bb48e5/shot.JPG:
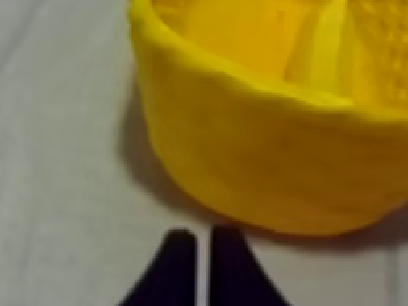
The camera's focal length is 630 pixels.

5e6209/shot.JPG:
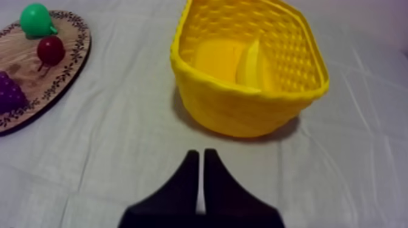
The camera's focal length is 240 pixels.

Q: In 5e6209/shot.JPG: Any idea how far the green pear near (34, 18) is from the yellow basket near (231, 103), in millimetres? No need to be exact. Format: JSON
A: {"estimate_mm": 390}
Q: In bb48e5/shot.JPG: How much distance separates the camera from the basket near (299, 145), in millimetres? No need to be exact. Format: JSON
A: {"estimate_mm": 241}
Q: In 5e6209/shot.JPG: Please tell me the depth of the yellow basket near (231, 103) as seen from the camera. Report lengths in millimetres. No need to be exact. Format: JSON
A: {"estimate_mm": 227}
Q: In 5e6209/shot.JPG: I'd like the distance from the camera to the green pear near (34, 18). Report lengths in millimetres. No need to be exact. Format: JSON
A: {"estimate_mm": 317}
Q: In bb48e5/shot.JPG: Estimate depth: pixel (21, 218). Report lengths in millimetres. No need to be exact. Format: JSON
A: {"estimate_mm": 287}
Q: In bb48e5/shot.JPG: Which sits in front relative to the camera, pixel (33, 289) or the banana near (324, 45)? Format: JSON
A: {"estimate": "pixel (33, 289)"}
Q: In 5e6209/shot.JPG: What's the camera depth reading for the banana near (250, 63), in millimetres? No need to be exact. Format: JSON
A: {"estimate_mm": 373}
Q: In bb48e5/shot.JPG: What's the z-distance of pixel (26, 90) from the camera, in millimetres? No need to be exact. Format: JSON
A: {"estimate_mm": 335}
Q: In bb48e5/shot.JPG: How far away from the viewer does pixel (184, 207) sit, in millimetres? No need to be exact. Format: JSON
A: {"estimate_mm": 309}
